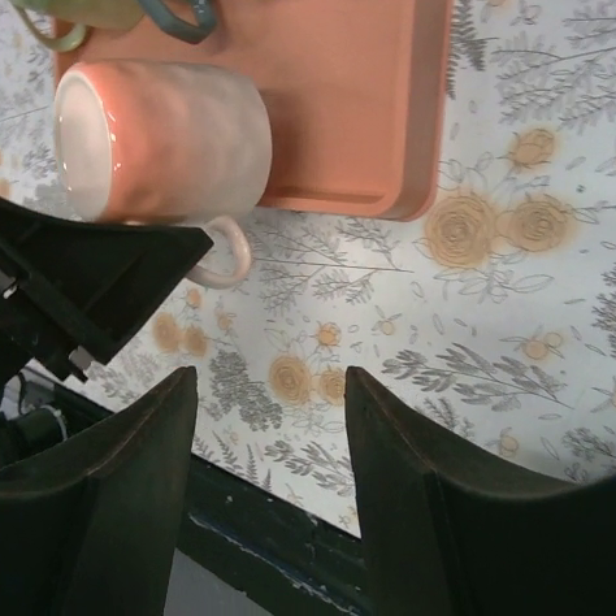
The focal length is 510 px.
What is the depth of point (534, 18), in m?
0.248
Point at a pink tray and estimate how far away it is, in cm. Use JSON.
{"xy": [345, 66], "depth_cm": 29.9}
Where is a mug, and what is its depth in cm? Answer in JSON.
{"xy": [163, 142], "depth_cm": 23.3}
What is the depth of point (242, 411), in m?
0.437
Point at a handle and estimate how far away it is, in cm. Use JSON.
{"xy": [224, 225], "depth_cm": 27.9}
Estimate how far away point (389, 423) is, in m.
0.098
